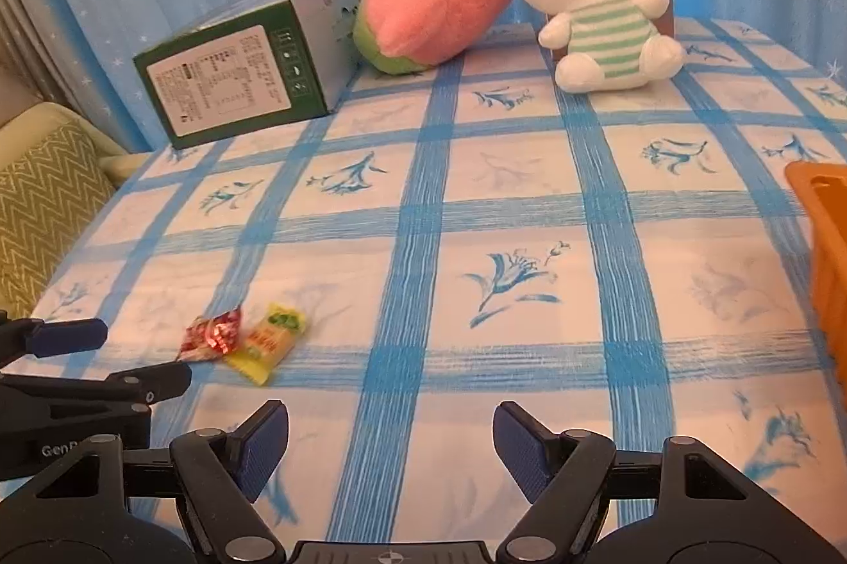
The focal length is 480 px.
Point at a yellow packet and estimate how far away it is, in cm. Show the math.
Pixel: (261, 351)
Edges: (242, 372), (291, 308)
Apparent span = sqrt((291 - 242)^2 + (372 - 308)^2) = 81 px
Actual span: about 4.5 cm
Depth = focal length * actual span / apparent span = 480 * 4.5 / 81 = 26.7 cm
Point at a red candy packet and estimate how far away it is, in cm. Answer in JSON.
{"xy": [211, 340], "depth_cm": 25.8}
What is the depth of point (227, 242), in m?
0.34
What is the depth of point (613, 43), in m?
0.33
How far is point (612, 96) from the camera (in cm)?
36.0
